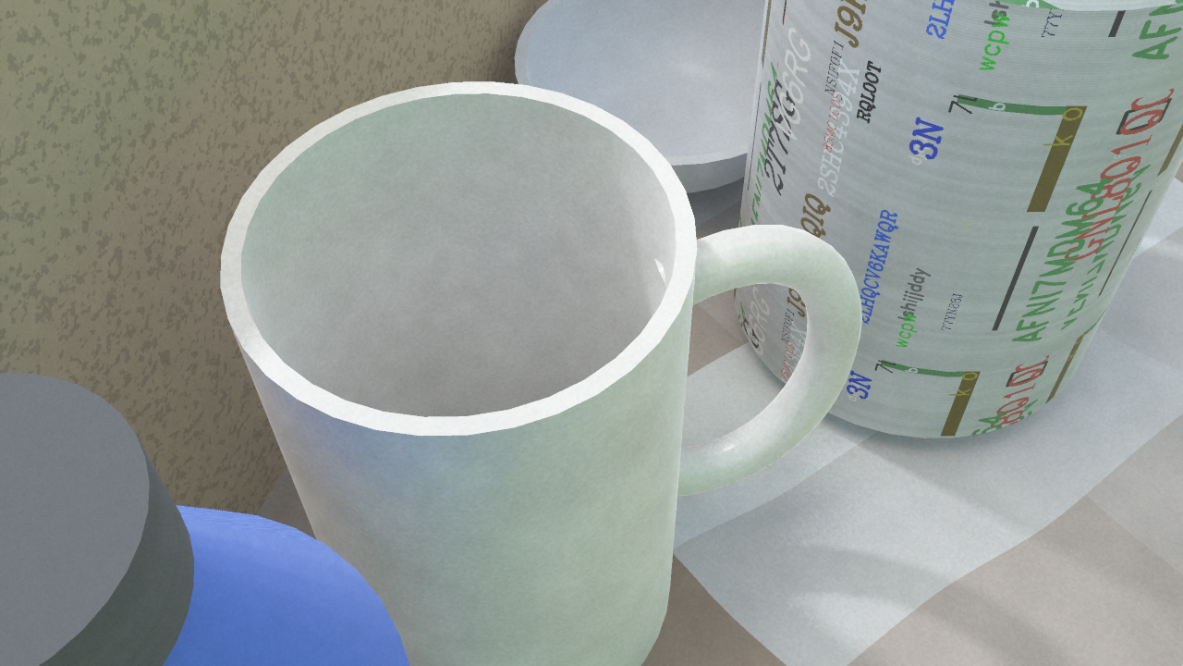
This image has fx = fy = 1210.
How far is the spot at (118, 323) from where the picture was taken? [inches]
about 8.2 in
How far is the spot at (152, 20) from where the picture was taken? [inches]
about 7.7 in
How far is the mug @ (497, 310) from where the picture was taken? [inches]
about 9.6 in
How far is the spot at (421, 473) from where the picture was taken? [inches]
about 6.6 in
